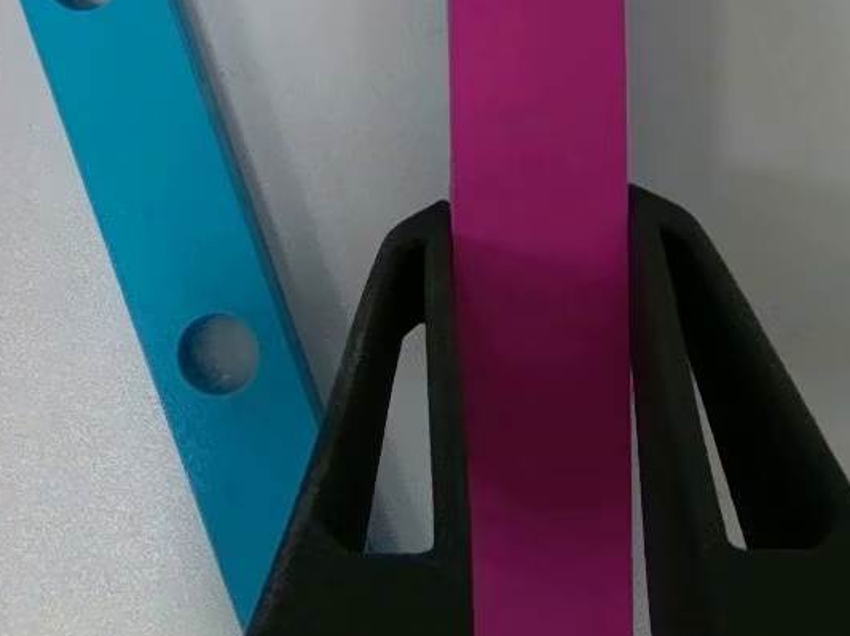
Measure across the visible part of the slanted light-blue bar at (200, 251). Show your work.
True size ≈ 1.9 cm
Edge pixels: (118, 281), (264, 229)
Size in the image = √((264 − 118)² + (281 − 229)²) = 155 px
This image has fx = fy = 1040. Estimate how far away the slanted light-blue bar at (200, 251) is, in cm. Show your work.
Depth = focal length × true size / size in the image = 1040 × 1.9 / 155 = 12.7 cm
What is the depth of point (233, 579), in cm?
12.7
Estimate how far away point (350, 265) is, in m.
0.134
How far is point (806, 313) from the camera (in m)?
0.130
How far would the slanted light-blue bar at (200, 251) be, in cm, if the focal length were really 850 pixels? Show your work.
Depth = focal length × true size / size in the image = 850 × 1.9 / 155 = 10.4 cm
